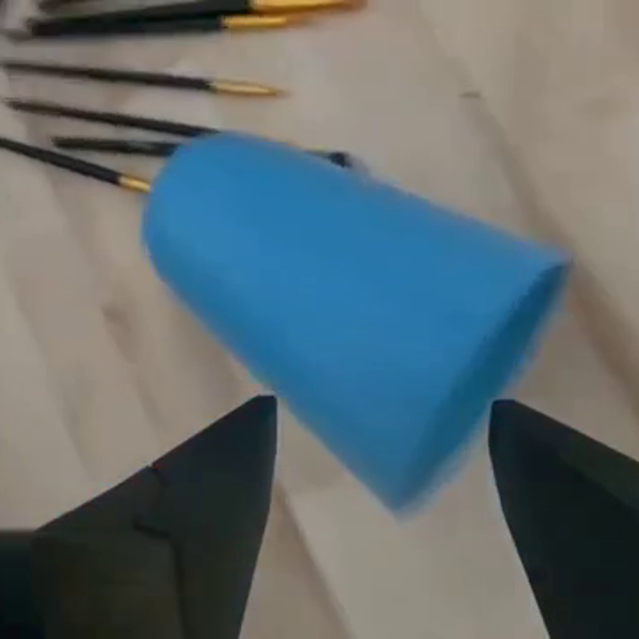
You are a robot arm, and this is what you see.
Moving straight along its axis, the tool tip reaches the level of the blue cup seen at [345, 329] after 1.2 in.
